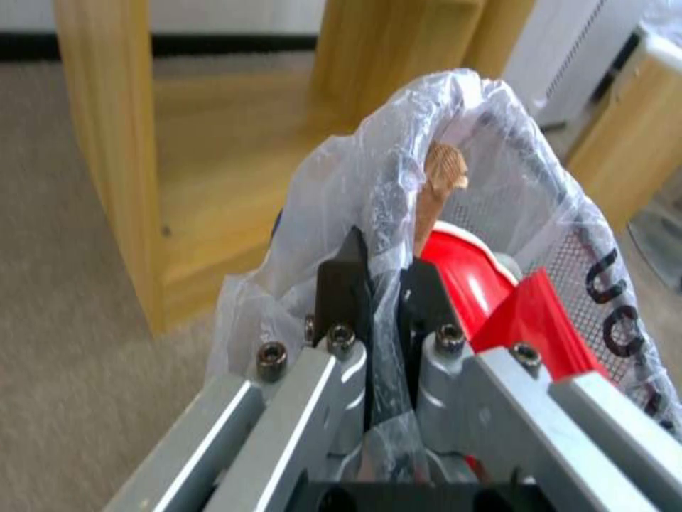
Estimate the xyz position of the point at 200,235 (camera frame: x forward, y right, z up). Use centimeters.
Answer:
(56.7, -22.7, 2.4)

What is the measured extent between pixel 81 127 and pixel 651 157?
1.520 meters

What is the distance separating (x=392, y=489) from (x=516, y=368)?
37 millimetres

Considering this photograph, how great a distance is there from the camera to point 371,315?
10.5 cm

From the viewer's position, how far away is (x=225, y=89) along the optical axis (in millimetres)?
821

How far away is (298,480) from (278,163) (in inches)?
27.44

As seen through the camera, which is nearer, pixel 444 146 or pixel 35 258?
pixel 444 146

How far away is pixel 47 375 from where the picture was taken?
444 mm

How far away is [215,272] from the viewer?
55.7cm

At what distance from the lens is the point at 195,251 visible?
547 mm

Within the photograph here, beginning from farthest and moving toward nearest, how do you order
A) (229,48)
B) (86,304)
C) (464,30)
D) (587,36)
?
(587,36), (229,48), (464,30), (86,304)

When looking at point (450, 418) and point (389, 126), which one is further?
point (389, 126)

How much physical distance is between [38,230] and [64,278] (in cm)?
9.1

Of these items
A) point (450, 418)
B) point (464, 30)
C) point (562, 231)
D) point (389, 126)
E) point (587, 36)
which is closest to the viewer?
point (450, 418)

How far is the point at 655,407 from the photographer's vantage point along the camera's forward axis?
0.679 ft

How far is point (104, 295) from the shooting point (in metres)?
0.528

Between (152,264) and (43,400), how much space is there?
0.179m

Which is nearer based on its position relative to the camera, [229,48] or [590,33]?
[229,48]

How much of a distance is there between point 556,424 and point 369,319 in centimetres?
5.1

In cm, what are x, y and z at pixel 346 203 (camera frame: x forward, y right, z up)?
(14.4, 0.3, 1.6)

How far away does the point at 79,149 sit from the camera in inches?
25.94

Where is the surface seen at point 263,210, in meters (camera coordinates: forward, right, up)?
(0.644, -0.140, 0.063)

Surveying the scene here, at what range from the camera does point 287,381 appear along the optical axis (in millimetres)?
80
